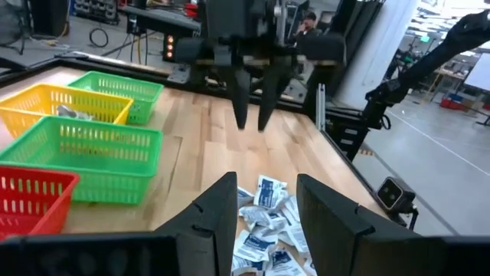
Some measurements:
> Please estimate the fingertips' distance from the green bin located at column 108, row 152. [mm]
346
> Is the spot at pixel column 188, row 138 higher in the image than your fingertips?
yes
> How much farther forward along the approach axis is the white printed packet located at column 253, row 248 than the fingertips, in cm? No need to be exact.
14
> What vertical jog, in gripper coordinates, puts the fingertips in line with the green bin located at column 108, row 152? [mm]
down 90
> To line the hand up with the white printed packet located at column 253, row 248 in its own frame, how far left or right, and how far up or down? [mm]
left 4, down 169
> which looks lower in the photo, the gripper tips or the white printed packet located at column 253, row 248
the white printed packet located at column 253, row 248
